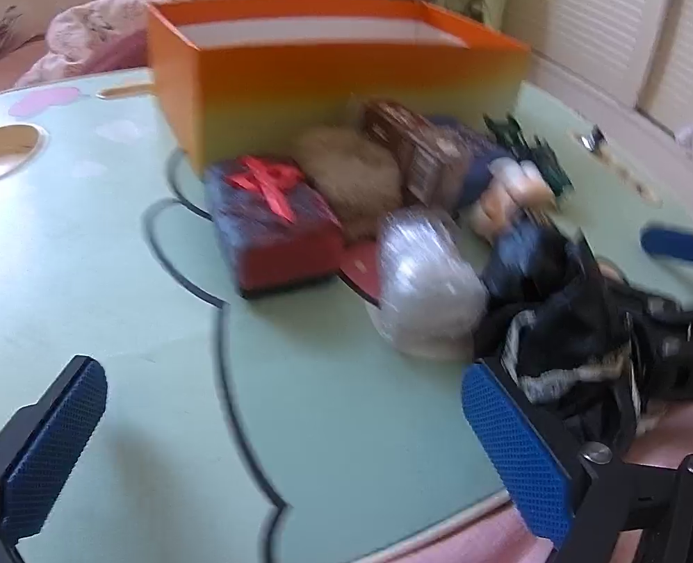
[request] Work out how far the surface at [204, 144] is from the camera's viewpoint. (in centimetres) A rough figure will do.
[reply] 18 centimeters
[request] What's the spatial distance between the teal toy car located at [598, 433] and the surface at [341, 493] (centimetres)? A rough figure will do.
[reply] no teal toy car visible
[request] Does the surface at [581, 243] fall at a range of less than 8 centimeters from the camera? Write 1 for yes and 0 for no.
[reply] 0
